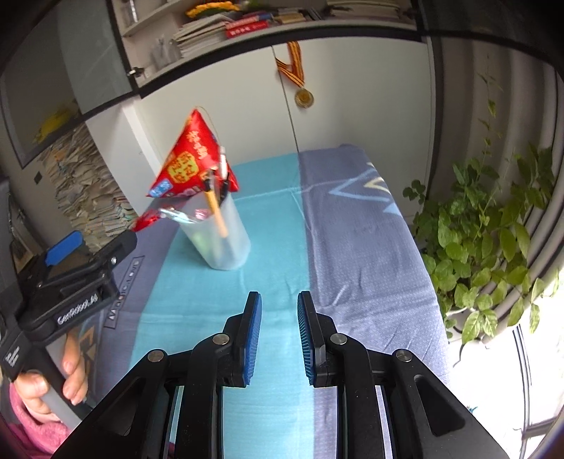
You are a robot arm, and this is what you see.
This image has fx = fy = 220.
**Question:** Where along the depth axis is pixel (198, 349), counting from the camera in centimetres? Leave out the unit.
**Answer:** 6.9

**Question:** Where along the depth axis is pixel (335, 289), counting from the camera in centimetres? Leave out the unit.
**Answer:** 24.1

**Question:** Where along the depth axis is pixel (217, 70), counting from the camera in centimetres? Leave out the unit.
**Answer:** 50.5

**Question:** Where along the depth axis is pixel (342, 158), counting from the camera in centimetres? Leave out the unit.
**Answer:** 45.1

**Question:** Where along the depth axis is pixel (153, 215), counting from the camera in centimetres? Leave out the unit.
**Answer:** 47.2

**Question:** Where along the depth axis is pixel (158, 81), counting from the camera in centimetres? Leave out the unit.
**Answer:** 52.0

